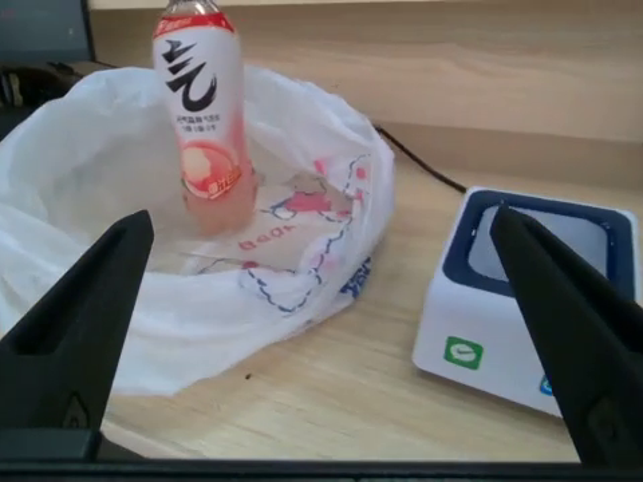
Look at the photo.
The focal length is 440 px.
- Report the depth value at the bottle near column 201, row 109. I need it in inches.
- 13.0 inches
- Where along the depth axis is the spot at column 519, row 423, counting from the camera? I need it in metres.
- 0.234 metres
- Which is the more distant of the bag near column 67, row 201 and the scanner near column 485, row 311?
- the bag
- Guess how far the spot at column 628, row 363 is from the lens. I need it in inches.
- 2.9 inches
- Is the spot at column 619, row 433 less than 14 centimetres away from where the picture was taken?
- yes
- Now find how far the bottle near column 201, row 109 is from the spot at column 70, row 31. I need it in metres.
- 0.386 metres
